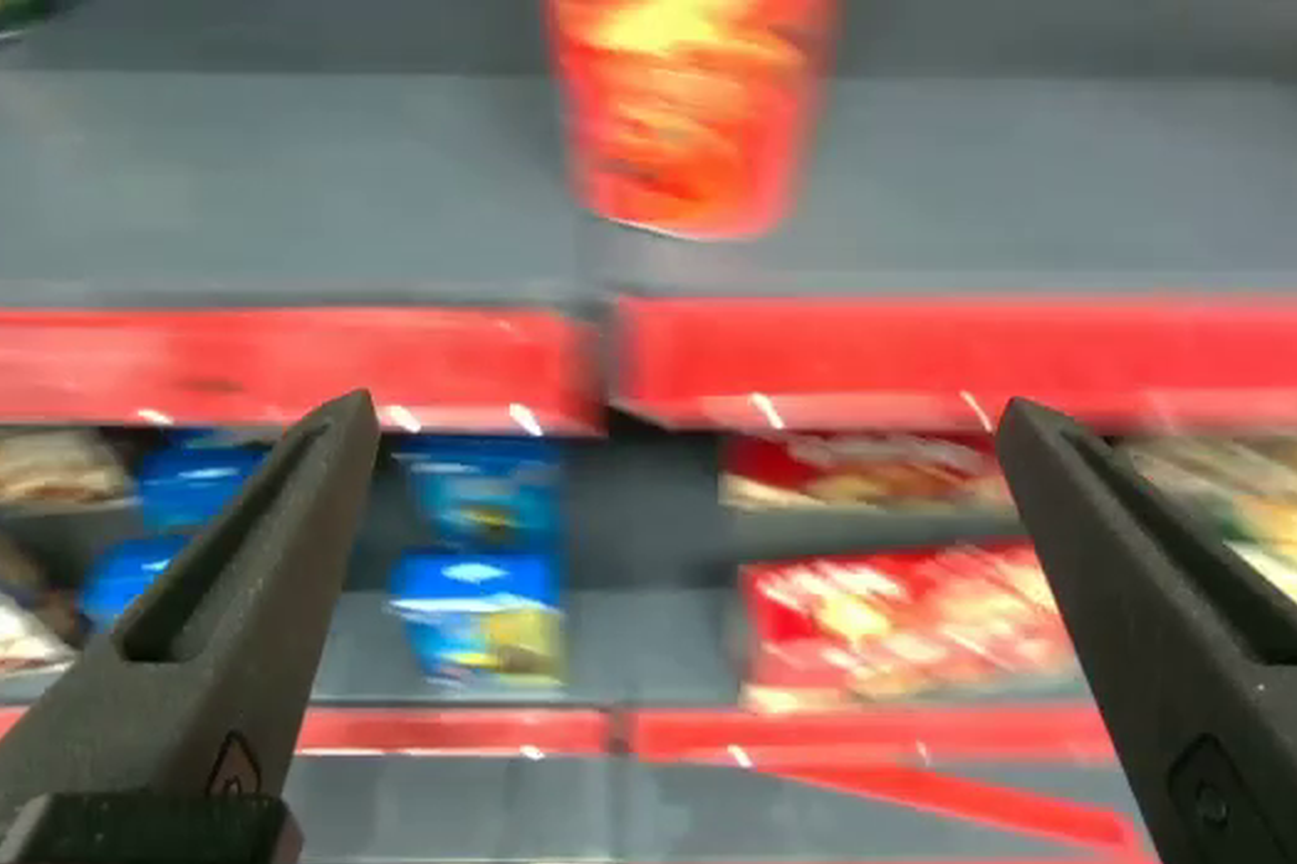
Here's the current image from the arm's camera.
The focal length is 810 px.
> Give me the width of the blue box at 476,602, please. Measure in centimeters. A rough figure will do.
10 centimetres
> Tell me the distance from the viewpoint to the blue box at 476,602. Measure in centimeters. A rough figure will do.
49 centimetres
